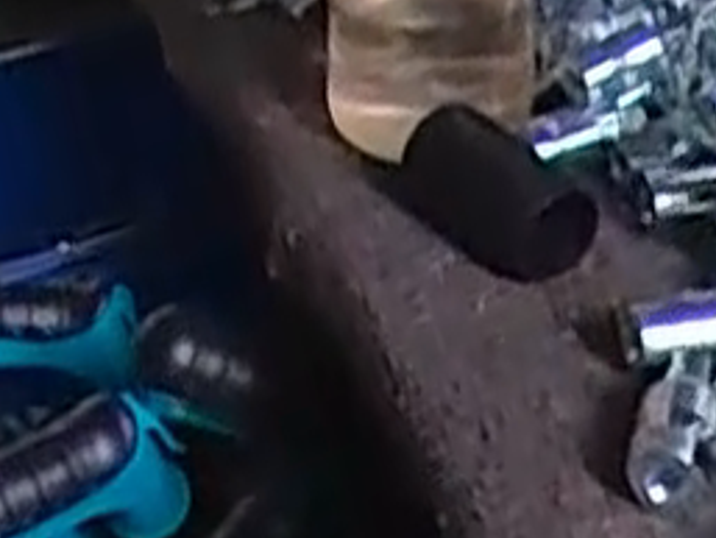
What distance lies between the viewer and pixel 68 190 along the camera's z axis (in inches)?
46.65

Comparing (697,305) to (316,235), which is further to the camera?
(316,235)

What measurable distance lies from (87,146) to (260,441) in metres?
0.542

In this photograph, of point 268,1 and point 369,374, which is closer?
point 369,374

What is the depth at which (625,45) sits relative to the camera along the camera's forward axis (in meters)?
0.578

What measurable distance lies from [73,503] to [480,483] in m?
0.210

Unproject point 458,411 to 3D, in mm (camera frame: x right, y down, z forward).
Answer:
(28, 40, 489)

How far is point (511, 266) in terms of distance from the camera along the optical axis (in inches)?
21.02

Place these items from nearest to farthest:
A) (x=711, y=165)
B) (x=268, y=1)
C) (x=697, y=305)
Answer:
(x=697, y=305) < (x=711, y=165) < (x=268, y=1)

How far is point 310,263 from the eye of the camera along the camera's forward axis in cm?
57.4

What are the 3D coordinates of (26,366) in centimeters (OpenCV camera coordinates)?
(-14.2, 4.2, 76.0)

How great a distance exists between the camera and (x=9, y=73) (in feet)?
3.606

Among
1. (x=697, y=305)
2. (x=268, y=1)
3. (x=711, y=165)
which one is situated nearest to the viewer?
(x=697, y=305)

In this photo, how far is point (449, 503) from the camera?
466 millimetres

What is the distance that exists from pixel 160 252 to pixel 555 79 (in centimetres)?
28.6

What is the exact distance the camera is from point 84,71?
110.8 cm

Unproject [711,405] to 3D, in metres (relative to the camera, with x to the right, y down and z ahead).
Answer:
(0.093, 0.036, 0.457)

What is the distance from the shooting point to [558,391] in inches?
19.17

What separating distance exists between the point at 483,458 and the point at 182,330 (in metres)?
0.179

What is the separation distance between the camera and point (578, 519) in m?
0.445

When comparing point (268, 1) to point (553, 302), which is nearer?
point (553, 302)

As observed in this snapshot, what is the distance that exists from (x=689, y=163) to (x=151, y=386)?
8.10 inches

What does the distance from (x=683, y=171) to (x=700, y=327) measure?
0.087m
